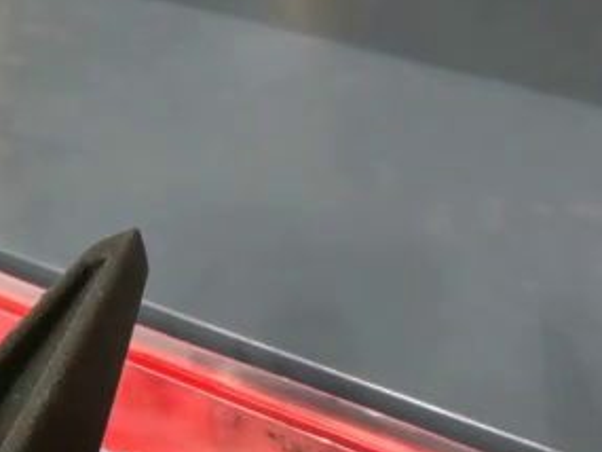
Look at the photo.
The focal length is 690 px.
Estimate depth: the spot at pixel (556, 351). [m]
0.170 m.
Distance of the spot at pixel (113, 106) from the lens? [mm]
245 mm.
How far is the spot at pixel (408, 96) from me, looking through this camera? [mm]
244 mm.
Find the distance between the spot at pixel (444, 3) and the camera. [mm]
284 mm.
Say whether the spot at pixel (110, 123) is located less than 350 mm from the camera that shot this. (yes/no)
Yes.
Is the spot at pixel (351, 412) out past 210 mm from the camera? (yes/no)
No.
